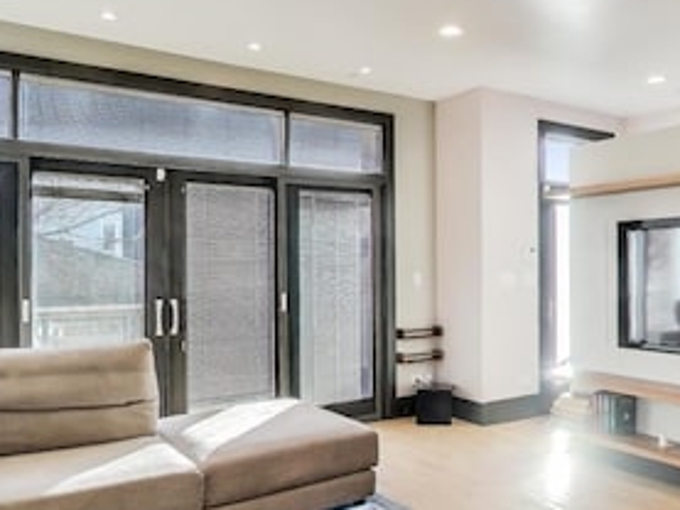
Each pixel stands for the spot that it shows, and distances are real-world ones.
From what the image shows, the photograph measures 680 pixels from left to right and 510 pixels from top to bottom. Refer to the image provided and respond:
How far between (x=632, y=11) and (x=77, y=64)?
3425 millimetres

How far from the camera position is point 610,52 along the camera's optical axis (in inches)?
173

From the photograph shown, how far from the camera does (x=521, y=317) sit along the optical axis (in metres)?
5.51

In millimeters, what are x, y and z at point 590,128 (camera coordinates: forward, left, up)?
(6113, -2426, 1200)

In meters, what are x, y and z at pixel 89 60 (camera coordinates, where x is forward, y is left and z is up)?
(4.52, 1.57, 1.24)

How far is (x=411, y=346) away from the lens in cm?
566

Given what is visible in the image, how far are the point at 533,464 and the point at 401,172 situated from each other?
2687 mm

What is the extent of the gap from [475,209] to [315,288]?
146cm

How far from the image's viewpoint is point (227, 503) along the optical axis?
3.01 m

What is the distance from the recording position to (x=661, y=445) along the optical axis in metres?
3.74

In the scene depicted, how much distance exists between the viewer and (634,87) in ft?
17.2

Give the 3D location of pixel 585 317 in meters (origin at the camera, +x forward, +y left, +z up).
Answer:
(4.44, -1.75, -0.45)

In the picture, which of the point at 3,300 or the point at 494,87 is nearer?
the point at 3,300

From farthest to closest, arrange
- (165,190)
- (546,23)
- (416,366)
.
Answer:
(416,366), (165,190), (546,23)

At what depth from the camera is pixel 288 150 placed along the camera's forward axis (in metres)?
5.20

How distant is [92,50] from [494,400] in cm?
390

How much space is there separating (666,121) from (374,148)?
9.59 ft

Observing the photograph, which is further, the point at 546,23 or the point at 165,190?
the point at 165,190

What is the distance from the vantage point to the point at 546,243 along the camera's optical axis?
19.0 ft

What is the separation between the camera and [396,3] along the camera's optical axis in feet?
12.2

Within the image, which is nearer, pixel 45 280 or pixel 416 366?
pixel 45 280

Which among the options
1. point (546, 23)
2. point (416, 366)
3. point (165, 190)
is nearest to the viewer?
point (546, 23)

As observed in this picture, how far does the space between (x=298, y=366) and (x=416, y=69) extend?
8.01ft
